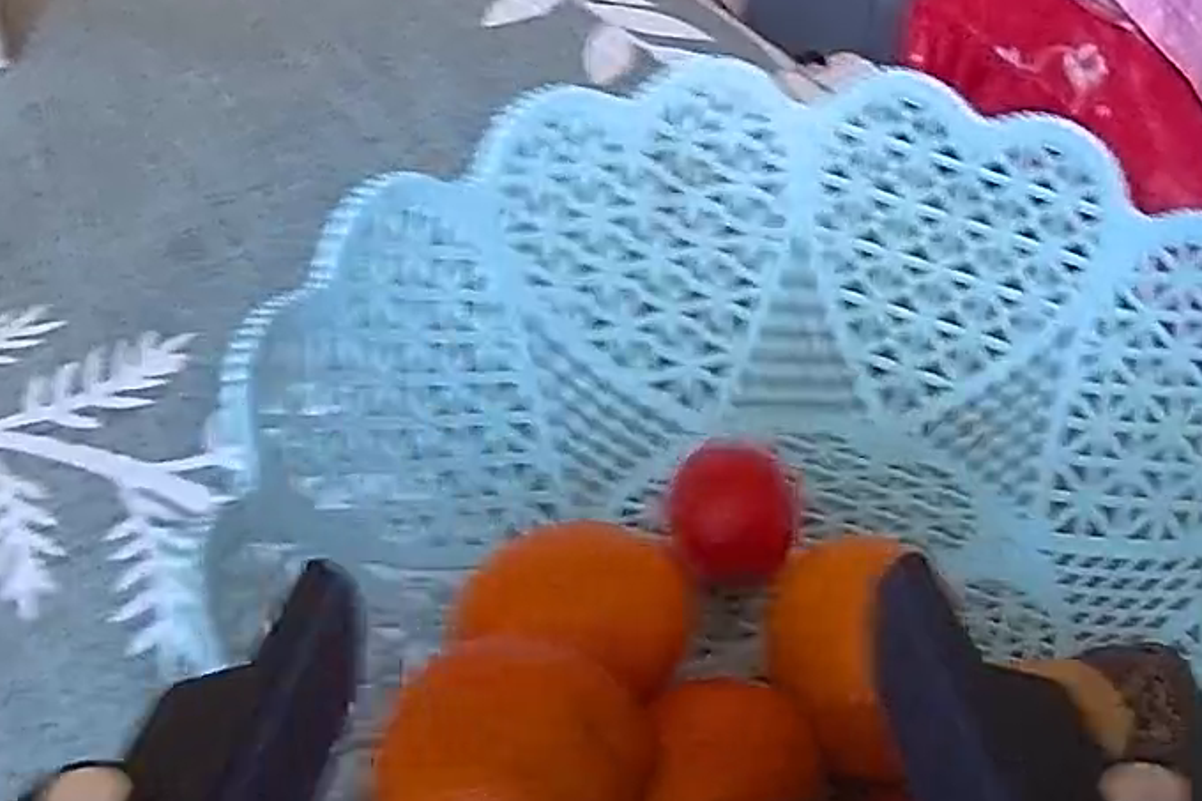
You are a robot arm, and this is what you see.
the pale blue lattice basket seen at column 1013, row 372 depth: 9.2 inches
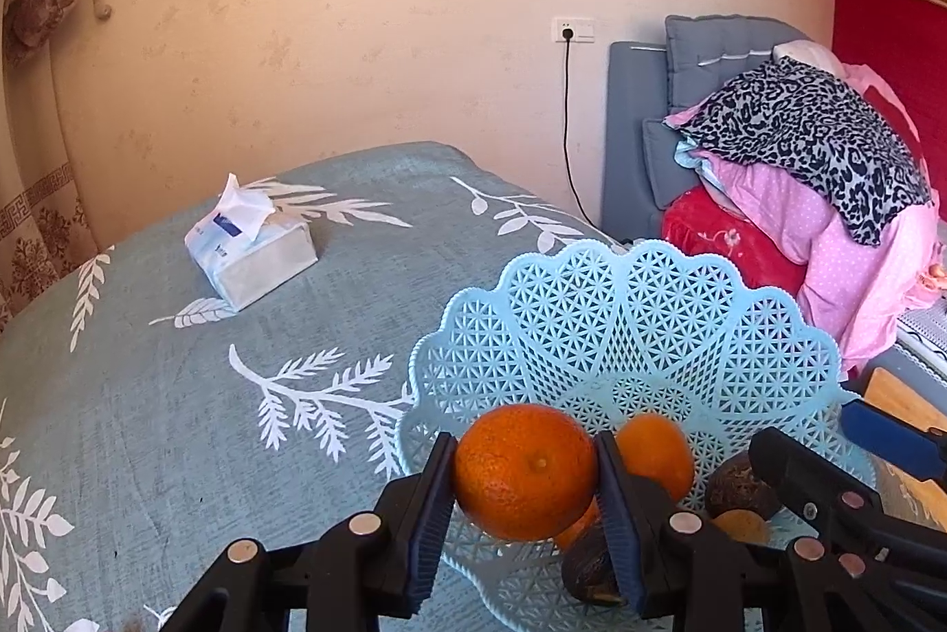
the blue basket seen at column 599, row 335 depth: 9.7 inches
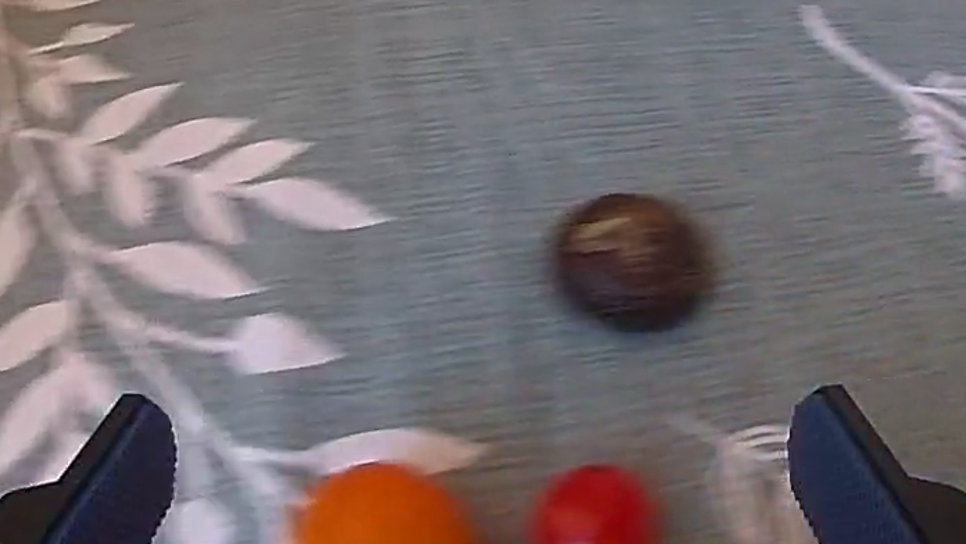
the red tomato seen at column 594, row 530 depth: 6.3 inches
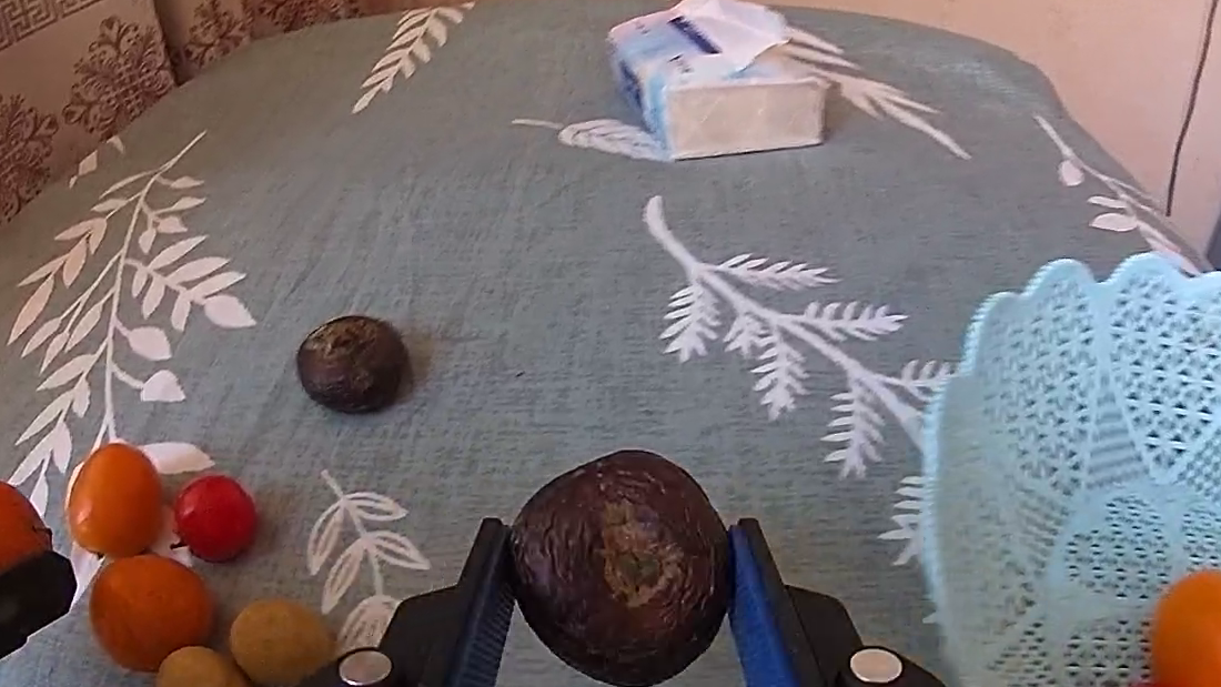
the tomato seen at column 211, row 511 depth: 7.2 inches
